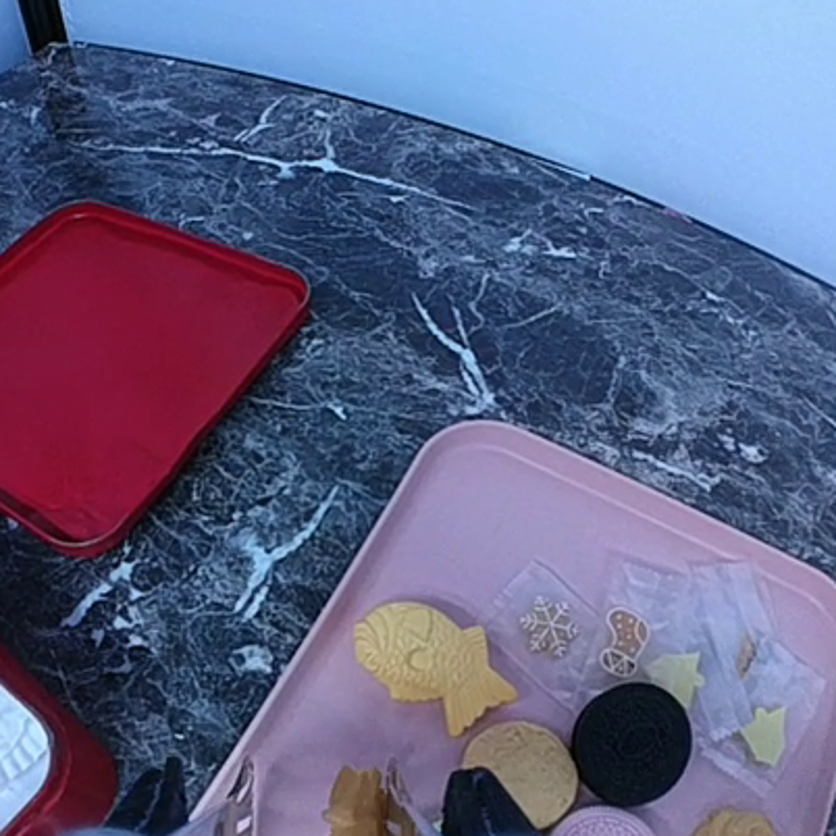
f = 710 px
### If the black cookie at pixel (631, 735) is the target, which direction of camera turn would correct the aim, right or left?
right

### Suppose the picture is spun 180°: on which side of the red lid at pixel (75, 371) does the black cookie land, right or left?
left

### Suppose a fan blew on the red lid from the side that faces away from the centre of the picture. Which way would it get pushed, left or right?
right

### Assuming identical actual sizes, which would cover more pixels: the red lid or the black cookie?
the black cookie

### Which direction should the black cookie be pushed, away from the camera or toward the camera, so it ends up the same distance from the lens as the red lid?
away from the camera

